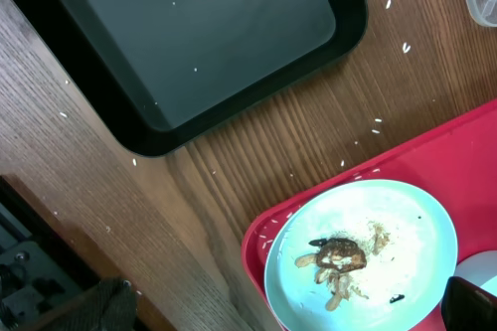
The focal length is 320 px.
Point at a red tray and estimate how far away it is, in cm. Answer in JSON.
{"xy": [492, 162], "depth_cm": 30.3}
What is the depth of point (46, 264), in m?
0.26
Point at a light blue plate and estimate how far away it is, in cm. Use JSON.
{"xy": [355, 327], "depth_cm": 33.5}
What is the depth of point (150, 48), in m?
0.23
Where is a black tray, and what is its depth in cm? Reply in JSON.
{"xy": [143, 128], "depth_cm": 24.7}
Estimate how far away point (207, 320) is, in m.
0.32
